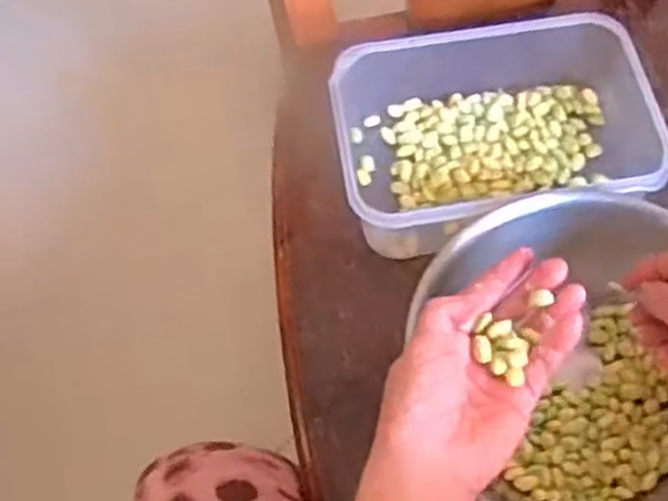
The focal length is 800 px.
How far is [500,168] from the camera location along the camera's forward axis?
0.578m

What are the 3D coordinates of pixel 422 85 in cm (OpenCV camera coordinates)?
(7.1, -13.2, 63.9)

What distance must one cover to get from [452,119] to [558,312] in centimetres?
23.1

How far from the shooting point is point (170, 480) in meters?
0.494

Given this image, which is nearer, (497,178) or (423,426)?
(423,426)

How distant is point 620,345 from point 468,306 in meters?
0.157

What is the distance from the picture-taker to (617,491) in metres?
0.465

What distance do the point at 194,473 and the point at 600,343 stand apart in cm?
27.4

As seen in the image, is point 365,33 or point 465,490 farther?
point 365,33

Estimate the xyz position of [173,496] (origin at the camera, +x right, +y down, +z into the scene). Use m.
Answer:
(-0.095, 0.147, 0.482)

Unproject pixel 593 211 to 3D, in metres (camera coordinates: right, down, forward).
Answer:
(0.161, -0.024, 0.491)

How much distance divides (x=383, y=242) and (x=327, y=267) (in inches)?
1.76

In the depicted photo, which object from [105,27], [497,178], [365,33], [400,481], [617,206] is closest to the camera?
[400,481]

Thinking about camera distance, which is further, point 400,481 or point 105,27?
point 105,27

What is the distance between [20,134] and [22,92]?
0.077 meters

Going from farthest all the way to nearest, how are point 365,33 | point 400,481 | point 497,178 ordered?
point 365,33 > point 497,178 > point 400,481

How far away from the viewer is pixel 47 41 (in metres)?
1.517

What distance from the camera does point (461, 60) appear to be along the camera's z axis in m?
0.631

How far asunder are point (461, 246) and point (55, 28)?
1.261m

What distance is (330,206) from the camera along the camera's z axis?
59.7cm

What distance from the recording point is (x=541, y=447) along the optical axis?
48.2 cm

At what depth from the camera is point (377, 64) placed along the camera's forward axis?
0.630m

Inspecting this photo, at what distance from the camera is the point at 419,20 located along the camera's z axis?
68.7cm
